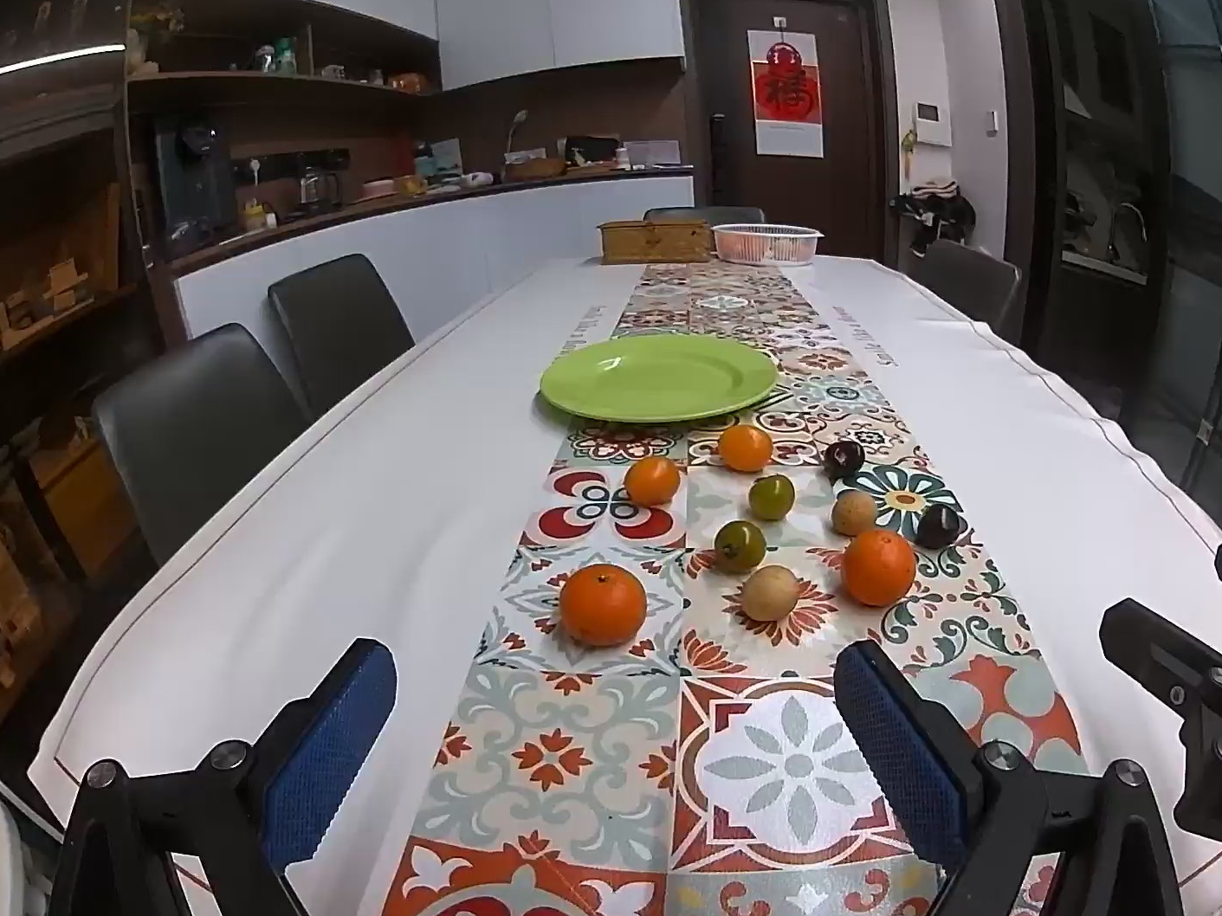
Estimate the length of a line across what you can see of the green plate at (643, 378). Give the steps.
Actual size ≈ 21.8 cm
Opposite edges: (540, 385), (776, 371)
Apparent size = √((776 − 540)² + (385 − 371)²) = 236 px
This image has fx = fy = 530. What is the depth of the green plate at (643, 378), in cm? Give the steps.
Depth = focal length × actual size / apparent size = 530 × 21.8 / 236 = 49.0 cm
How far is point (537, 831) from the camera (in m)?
0.168
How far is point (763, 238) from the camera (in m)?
1.060
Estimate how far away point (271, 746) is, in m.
0.065
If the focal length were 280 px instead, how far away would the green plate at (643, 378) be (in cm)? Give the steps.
Depth = focal length × actual size / apparent size = 280 × 21.8 / 236 = 25.9 cm
